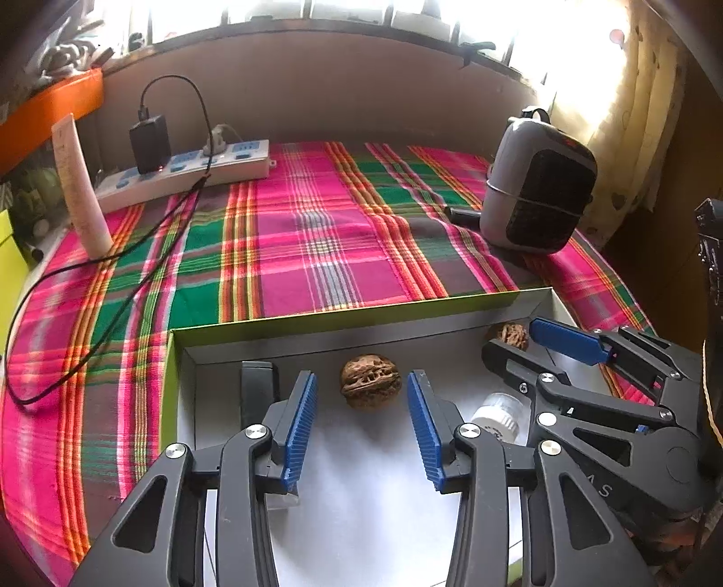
Q: In a depth visualization where nearer surfaces are drawn brighter, which would appear brighter, the white power strip or the walnut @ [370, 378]?
A: the walnut
Q: The white power strip lands on which side, left or right, if the image is flipped top-to-bottom?
A: left
Q: Turning the photo upside down by spinning it 180 degrees, on which side would the white power strip appear, left or right?
A: right
